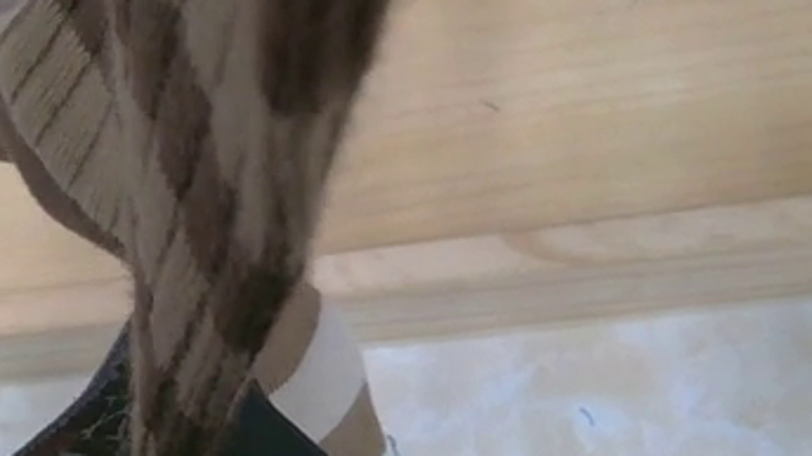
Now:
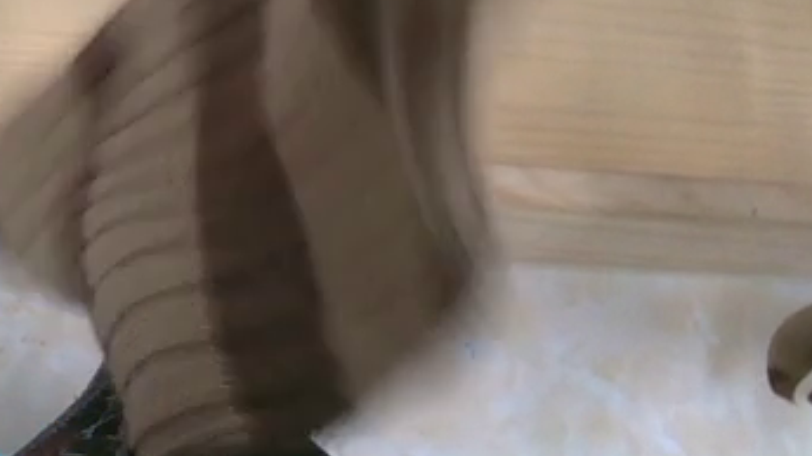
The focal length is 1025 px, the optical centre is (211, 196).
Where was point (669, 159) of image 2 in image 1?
[791, 172]
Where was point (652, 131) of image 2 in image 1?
[766, 146]
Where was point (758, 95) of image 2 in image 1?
out of view
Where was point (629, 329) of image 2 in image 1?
[768, 367]
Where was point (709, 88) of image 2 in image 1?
out of view
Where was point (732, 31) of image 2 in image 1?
out of view
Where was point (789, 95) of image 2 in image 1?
out of view
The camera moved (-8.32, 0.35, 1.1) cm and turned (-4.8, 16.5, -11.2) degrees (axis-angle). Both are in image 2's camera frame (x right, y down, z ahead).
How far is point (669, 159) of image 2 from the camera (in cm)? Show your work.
In image 1: (791, 172)
Lens distortion: small
Without the rotation = (791, 172) rotated by (4.8, -16.5, 11.2) degrees = (452, 167)
Shift in x = 452 - 669 = -217 px
Pixels from centre = 452 - 211 = 241 px
Depth = (focal length * move right - pixels from centre * move ahead) / shift = (1025 * (-8.32) - 241 * 1.1) / (-217) = (-8528 - 265.1) / (-217) = -8793.1 / (-217) = 40.5 cm
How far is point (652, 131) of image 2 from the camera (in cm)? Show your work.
In image 1: (766, 146)
Lens distortion: small
Without the rotation = (766, 146) rotated by (4.8, -16.5, 11.2) degrees = (437, 140)
Shift in x = 437 - 652 = -215 px
Pixels from centre = 437 - 211 = 226 px
Depth = (focal length * move right - pixels from centre * move ahead) / shift = (1025 * (-8.32) - 226 * 1.1) / (-215) = (-8528 - 248.6) / (-215) = -8776.6 / (-215) = 40.8 cm
